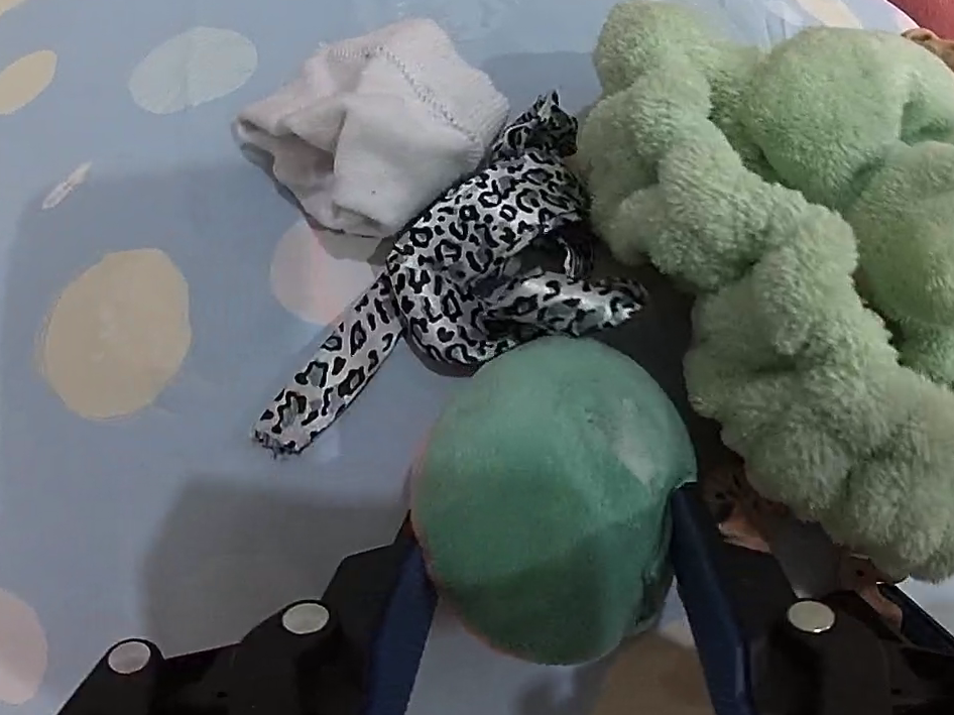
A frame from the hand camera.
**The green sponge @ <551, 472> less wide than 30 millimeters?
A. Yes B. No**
B. No

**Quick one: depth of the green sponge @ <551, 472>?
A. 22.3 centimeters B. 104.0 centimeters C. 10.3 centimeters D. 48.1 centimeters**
C. 10.3 centimeters

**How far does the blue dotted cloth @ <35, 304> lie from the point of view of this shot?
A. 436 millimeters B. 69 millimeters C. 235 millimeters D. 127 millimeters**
D. 127 millimeters

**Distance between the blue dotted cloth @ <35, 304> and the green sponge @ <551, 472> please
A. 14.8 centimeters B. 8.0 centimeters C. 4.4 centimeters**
A. 14.8 centimeters

